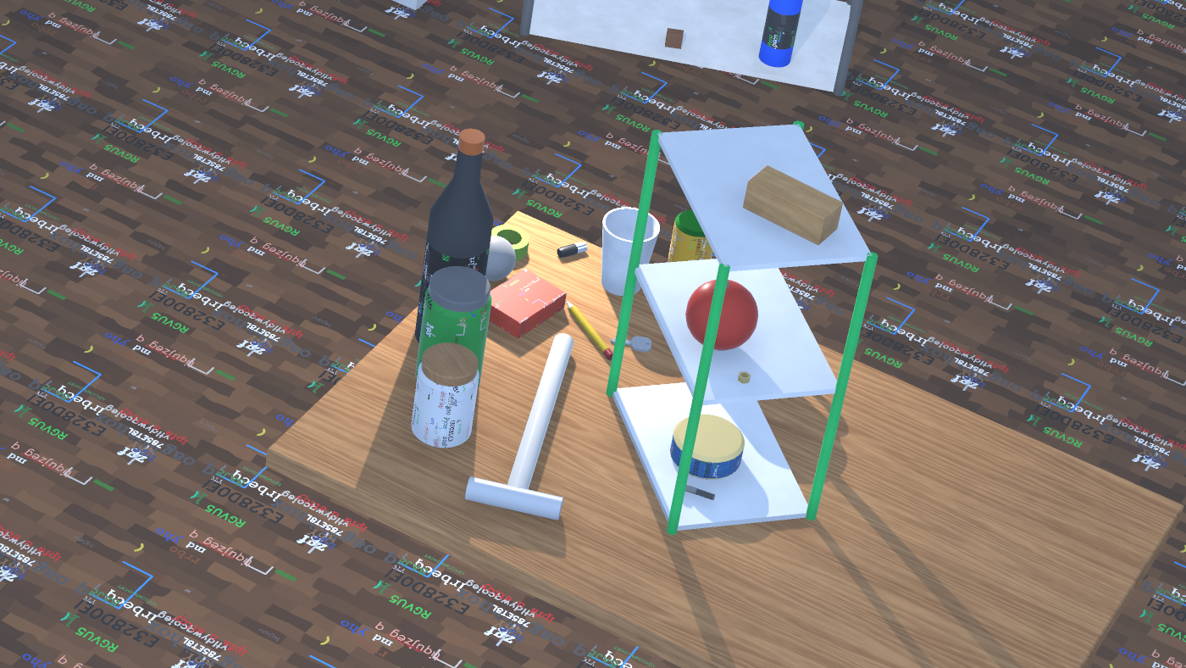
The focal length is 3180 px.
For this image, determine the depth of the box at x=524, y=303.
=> The camera is 12.9ft from the box at x=524, y=303.
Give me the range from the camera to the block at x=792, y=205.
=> About 11.4ft from the camera.
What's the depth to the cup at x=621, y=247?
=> 13.0ft from the camera.
